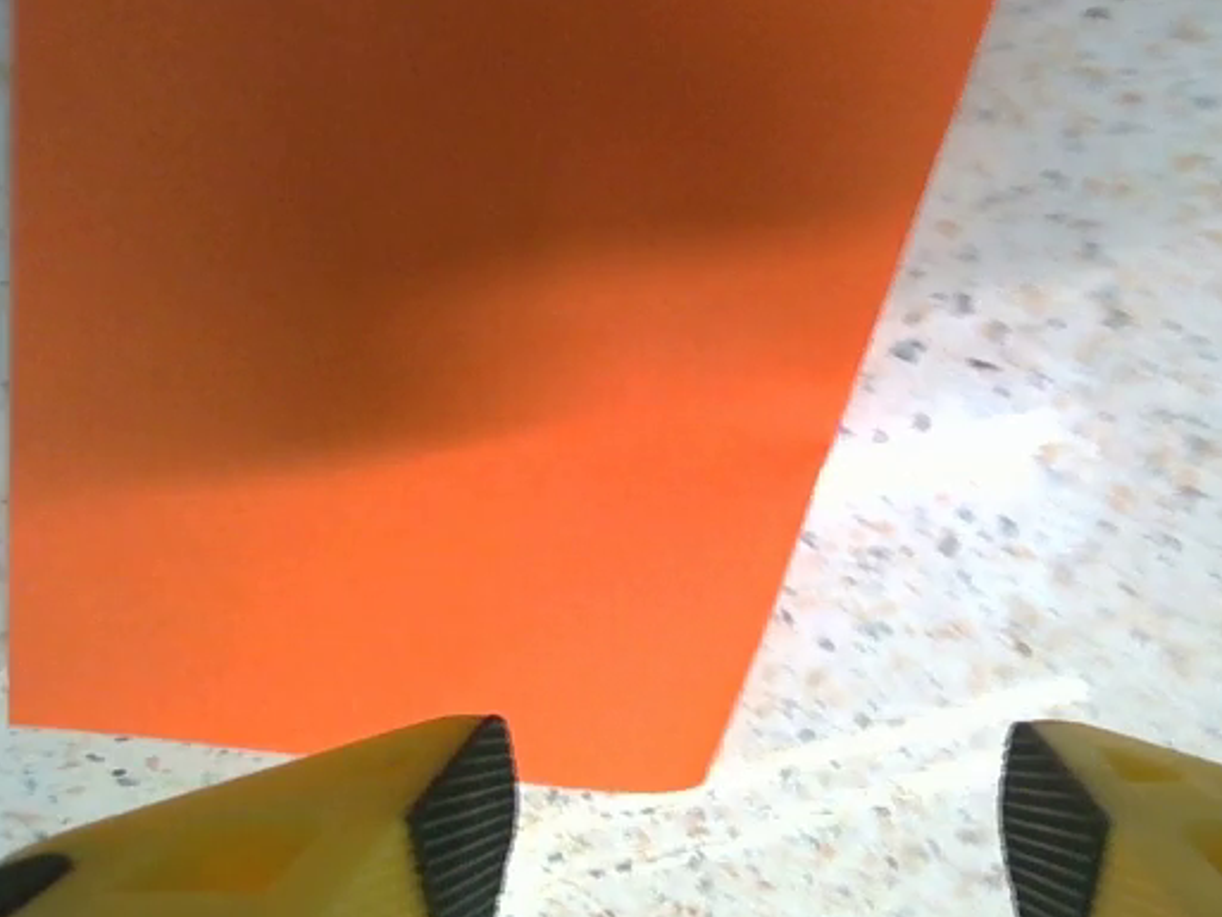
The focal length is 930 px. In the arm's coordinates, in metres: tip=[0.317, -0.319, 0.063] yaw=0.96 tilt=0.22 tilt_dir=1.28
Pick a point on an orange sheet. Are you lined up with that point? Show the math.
Orange sheet: at (465, 191)
Going straight down, the gripper lands at: (695, 547)
Gap right in the image: about -0.026 m
Gap up in the image: about 0.050 m
Image right, in the arm's axes = (cos(yaw), sin(yaw)) = (cos(0.96), sin(0.96)) = (0.574, 0.819)
Image up, in the arm's axes = (-sin(yaw), cos(yaw)) = (-0.819, 0.574)
Move = gap right * image right + gap up * image up = -0.026 * (0.574, 0.819) + 0.050 * (-0.819, 0.574) = (-0.056, 0.007) m
New position = tip + move = (0.317, -0.319) + (-0.056, 0.007) = (0.261, -0.312) m
Distance to move = sqrt((-0.056)^2 + 0.007^2) = 0.056 m
Lined up (within 0.02 m)? 0.056 >= 0.02, so no
